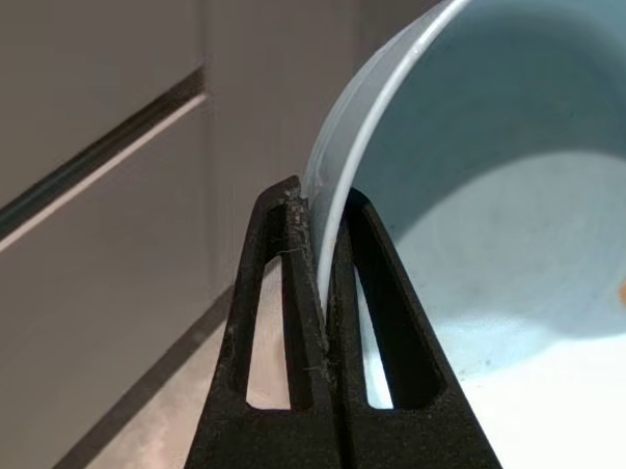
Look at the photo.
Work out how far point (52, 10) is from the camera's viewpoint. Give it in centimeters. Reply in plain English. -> The camera depth at point (52, 10) is 40.9 centimeters.
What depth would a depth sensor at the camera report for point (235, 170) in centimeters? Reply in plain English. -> Judging by eye, point (235, 170) is 71.8 centimeters from the camera.
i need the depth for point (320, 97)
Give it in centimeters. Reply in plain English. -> Relative to the camera, point (320, 97) sits at a depth of 82.0 centimeters.
